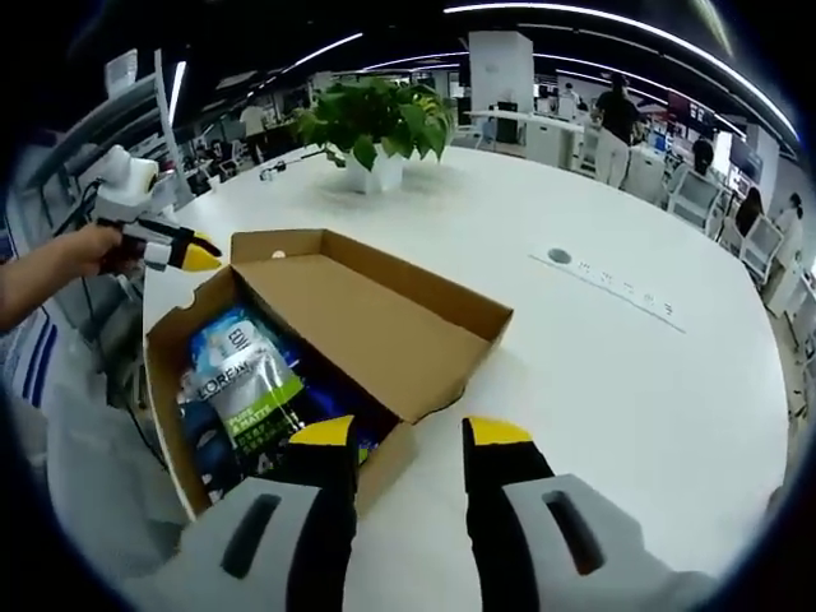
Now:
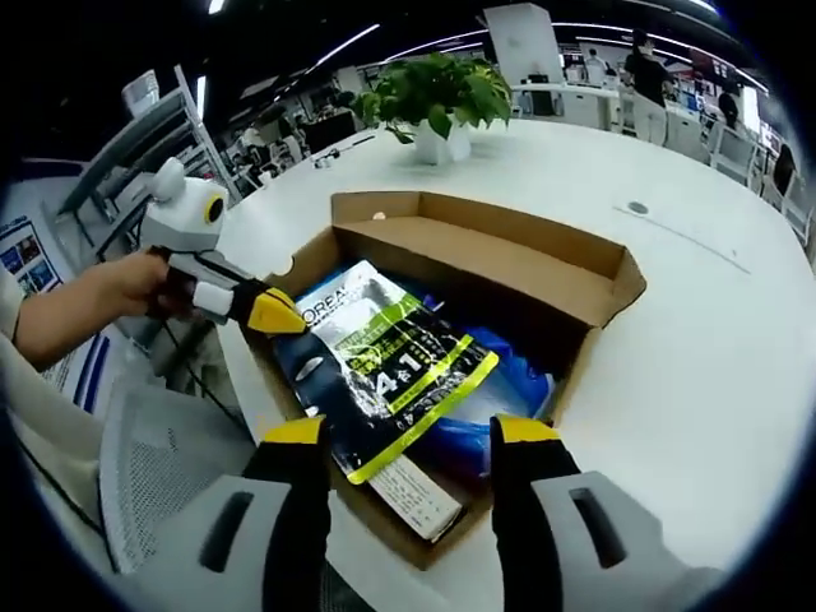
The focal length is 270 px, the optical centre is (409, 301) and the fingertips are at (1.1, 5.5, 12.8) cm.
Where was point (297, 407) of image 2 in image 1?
[179, 435]
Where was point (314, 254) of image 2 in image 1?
[212, 290]
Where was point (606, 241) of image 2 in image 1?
[491, 302]
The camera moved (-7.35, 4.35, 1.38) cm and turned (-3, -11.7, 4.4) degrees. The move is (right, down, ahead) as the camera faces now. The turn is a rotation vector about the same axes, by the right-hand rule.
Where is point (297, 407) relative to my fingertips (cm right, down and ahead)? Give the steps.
Match in image 1: (179, 435)
Lens distortion: too large to triangulate
Depth by eye ≈ 17.6 cm
Right of the camera ≈ -8.3 cm
Down from the camera ≈ 7.8 cm
Offset = (right, down, depth) - fingertips = (-8.3, 7.8, 17.6) - (1.1, 5.5, 12.8) = (-9.4, 2.3, 4.8) cm
Is that point where the fingertips would close? no
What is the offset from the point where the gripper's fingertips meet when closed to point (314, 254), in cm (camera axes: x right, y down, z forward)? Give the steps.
Match in image 1: (212, 290)
Lens distortion: too large to triangulate
Depth by eye ≈ 29.8 cm
Right of the camera ≈ -11.1 cm
Down from the camera ≈ -5.5 cm
Offset = (right, down, depth) - fingertips = (-11.1, -5.5, 29.8) - (1.1, 5.5, 12.8) = (-12.2, -11.0, 17.0) cm
Is that point where the fingertips would close? no
